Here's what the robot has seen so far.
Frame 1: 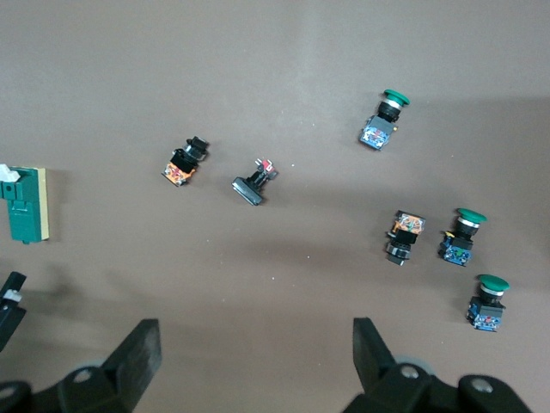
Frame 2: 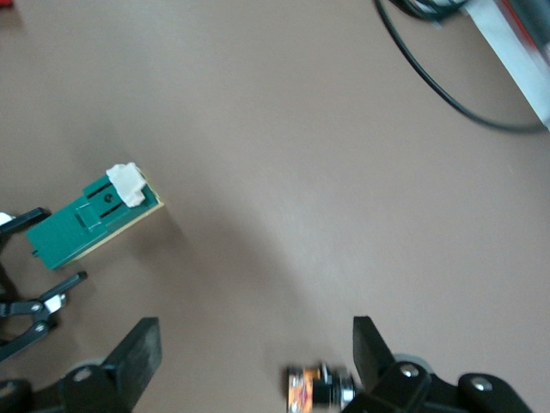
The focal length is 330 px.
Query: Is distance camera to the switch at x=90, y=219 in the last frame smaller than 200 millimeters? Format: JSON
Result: {"result": false}
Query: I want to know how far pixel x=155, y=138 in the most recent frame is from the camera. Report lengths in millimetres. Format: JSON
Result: {"result_mm": 352}
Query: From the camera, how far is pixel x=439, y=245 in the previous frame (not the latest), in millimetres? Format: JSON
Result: {"result_mm": 502}
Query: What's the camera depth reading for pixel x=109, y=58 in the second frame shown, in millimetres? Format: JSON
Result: {"result_mm": 354}
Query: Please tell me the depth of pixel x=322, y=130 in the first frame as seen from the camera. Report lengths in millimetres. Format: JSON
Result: {"result_mm": 489}
